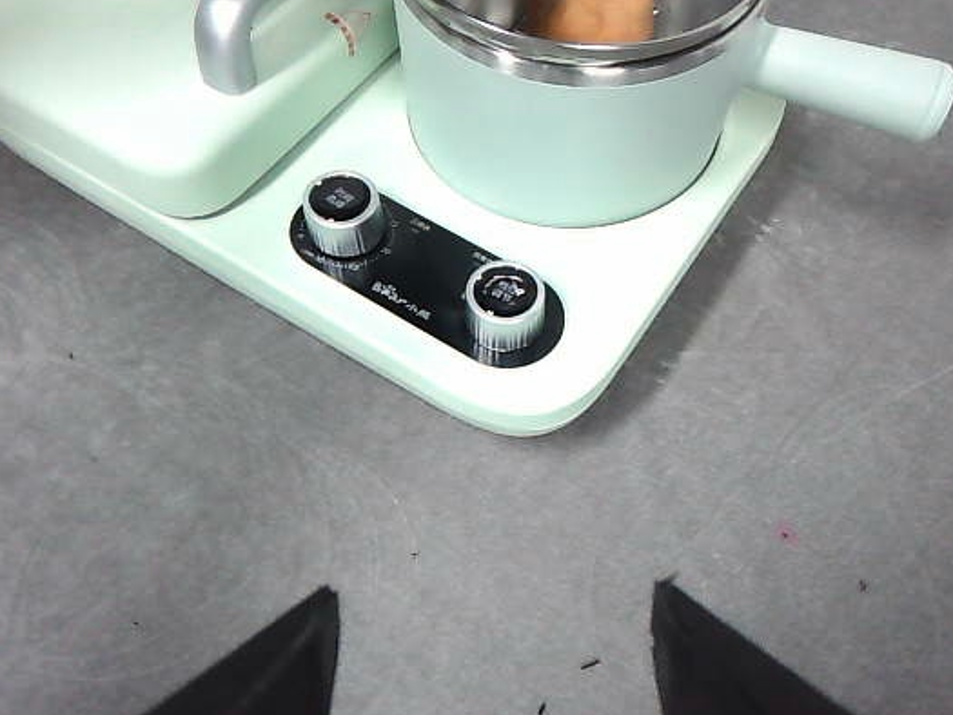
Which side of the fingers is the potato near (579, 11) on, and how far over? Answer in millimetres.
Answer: Probably 34 mm to the right.
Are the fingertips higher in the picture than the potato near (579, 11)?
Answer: No.
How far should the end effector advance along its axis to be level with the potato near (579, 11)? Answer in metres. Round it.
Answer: About 0.26 m.
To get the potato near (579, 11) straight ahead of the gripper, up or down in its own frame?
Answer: It's up.
